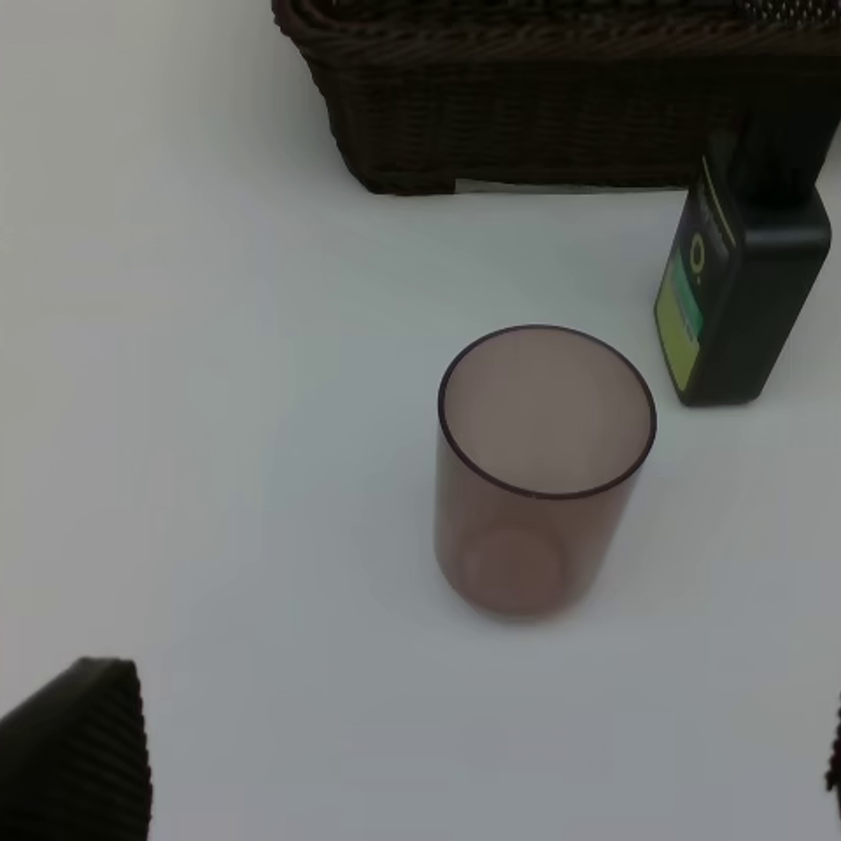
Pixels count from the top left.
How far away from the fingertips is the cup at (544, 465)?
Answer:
11.0 inches
